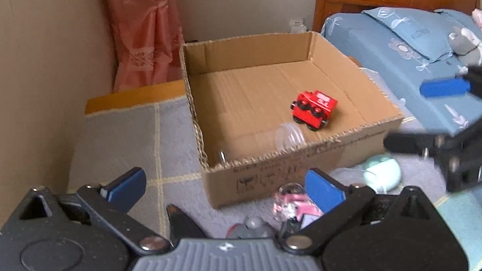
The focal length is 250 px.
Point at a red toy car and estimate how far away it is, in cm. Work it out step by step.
Position in the image: (313, 108)
Edges: (295, 99), (330, 118)
Span in the image = √((330 − 295)² + (118 − 99)²) = 40 px
Actual span ≈ 5.4 cm
Depth = focal length × actual span ÷ span in the image = 250 × 5.4 ÷ 40 = 33.8 cm
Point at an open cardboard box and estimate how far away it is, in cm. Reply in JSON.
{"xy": [295, 173], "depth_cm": 25.2}
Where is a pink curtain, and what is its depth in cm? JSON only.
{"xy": [138, 3], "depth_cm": 71.4}
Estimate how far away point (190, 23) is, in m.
1.123
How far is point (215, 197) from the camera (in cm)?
24.1
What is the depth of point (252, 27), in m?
1.214
